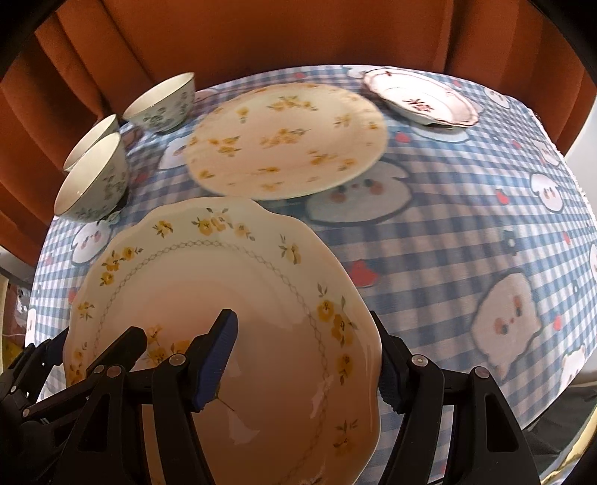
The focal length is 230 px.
From the lens, the surface at (165, 144) is about 0.272 m away.
The camera sees the surface at (125, 202) at a depth of 0.227 m.
The vector from the surface at (334, 434) to the surface at (291, 261) has a length of 0.089 m.
The distance from the camera to the surface at (334, 434) is 0.080 m.
As the crow flies, the surface at (165, 144) to the surface at (125, 202) is 0.109 m.
